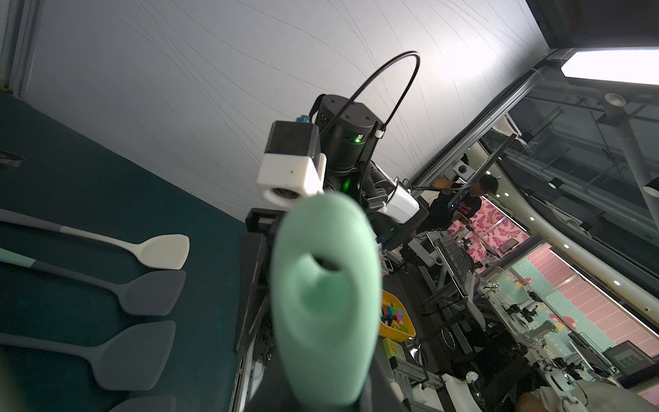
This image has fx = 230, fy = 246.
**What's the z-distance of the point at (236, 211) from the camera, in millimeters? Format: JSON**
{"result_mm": 781}

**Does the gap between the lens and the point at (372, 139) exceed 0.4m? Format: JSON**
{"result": false}

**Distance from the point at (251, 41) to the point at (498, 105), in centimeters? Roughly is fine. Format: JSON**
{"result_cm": 72}

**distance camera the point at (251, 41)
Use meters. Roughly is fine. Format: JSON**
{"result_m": 0.57}

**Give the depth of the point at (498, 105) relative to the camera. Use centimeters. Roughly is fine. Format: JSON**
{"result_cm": 70}

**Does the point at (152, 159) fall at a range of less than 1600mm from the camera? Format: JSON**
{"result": true}

